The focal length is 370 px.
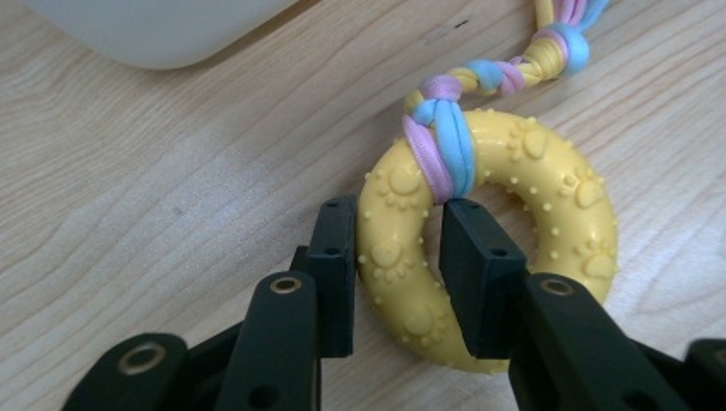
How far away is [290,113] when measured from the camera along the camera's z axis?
0.13 metres

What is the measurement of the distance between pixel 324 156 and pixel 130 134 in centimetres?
7.0

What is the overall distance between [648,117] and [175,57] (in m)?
0.15

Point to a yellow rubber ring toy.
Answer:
(562, 216)

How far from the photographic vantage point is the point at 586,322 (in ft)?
0.19

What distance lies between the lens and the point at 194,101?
0.13 meters

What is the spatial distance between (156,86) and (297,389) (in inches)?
4.97

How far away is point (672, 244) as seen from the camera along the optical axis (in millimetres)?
113

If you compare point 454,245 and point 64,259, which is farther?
point 64,259

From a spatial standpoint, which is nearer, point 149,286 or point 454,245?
point 454,245

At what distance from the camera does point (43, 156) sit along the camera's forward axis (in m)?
0.13

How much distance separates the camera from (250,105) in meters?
0.13

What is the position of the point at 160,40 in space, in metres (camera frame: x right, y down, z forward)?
(-0.061, -0.050, 0.111)

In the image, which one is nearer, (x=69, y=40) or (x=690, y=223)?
(x=690, y=223)

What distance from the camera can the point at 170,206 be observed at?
0.411 ft

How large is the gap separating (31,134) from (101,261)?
55 mm

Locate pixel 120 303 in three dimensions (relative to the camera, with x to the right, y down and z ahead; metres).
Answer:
(-0.080, 0.032, 0.121)

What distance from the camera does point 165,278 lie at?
12.2cm
